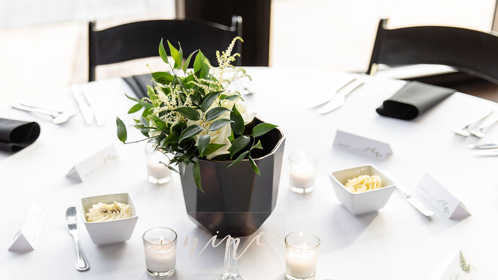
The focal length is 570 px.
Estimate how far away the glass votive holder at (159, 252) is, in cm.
107.8
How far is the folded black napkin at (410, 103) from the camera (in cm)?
164.9
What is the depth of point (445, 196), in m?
1.250
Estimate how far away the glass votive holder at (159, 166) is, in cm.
139.6
